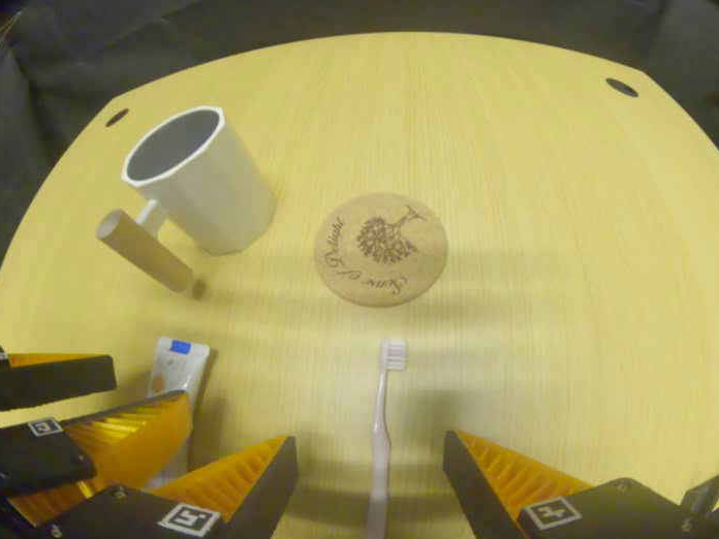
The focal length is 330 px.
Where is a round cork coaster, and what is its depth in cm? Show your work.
Position in the image: (379, 251)
Edge pixels: (314, 250), (446, 250)
Apparent size = 446 - 314 = 132 px
Actual size ≈ 9.1 cm
Depth = focal length · actual size / apparent size = 330 · 9.1 / 132 = 22.8 cm
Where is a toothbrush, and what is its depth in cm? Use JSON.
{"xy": [393, 346], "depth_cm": 19.6}
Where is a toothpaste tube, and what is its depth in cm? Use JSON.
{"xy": [182, 356], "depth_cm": 18.6}
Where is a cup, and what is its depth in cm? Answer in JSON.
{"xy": [190, 170], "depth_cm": 15.1}
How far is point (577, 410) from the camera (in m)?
0.168
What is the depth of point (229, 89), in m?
0.352
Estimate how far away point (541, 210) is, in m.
0.224
